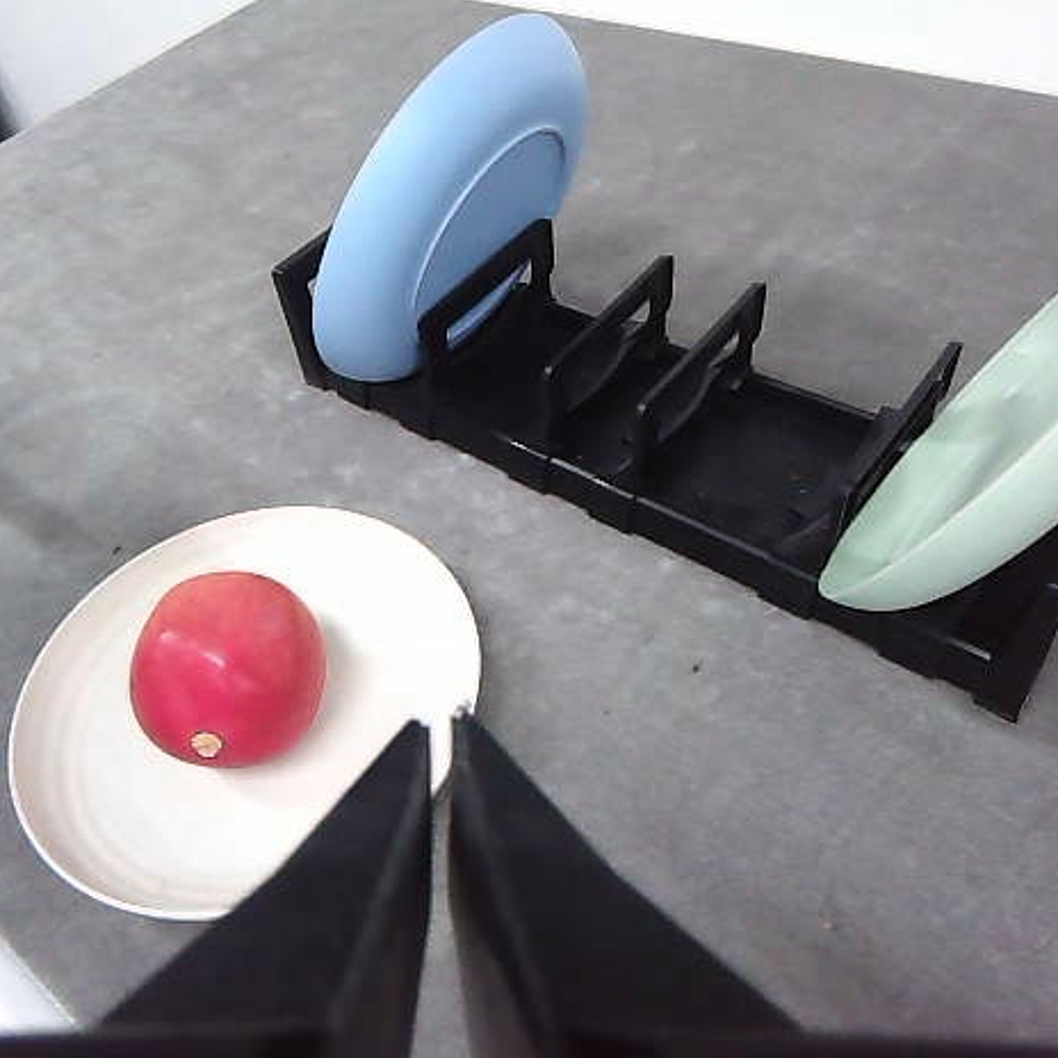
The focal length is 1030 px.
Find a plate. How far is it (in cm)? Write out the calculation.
Location: (160, 835)
Endpoints: (24, 826), (451, 575)
Span in pixels = √((451 - 24)² + (826 - 575)²) = 495 px
Actual span ≈ 20.3 cm
Depth = focal length × actual span / span in pixels = 1030 × 20.3 / 495 = 42.2 cm
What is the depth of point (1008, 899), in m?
0.357
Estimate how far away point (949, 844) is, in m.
0.373
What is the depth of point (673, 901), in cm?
37.4
